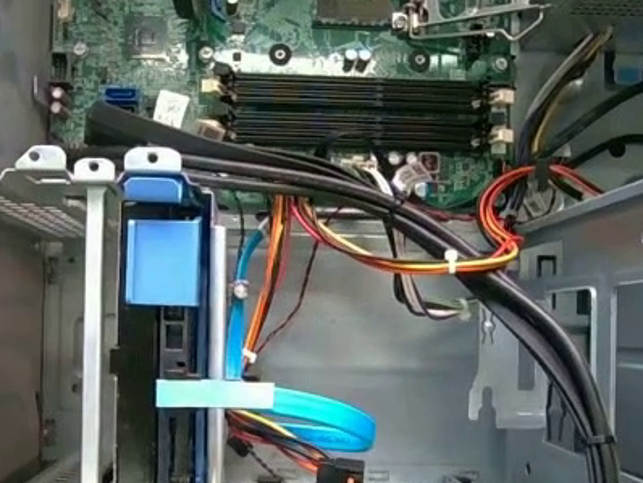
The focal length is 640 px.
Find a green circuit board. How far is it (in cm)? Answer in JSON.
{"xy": [120, 34], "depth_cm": 33.5}
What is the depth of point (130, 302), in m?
0.195
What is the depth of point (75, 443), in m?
0.344
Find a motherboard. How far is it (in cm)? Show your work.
Pixel: (293, 55)
Opposite edges: (52, 49), (511, 69)
Apparent size = √((511 - 52)² + (69 - 49)²) = 459 px
Real size ≈ 24.4 cm
Depth = focal length × real size / apparent size = 640 × 24.4 / 459 = 34.0 cm
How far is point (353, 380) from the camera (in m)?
0.356
